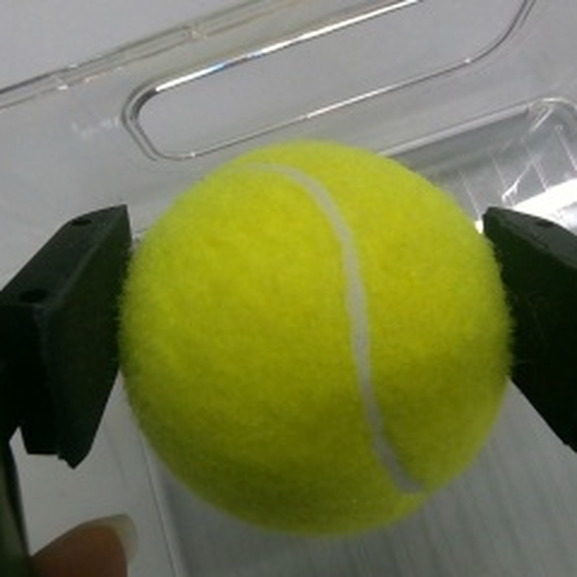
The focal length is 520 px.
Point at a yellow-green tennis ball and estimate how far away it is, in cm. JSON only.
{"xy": [316, 330], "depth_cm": 7.7}
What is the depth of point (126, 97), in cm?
17.1
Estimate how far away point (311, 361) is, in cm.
7.7
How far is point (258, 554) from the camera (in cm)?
13.6
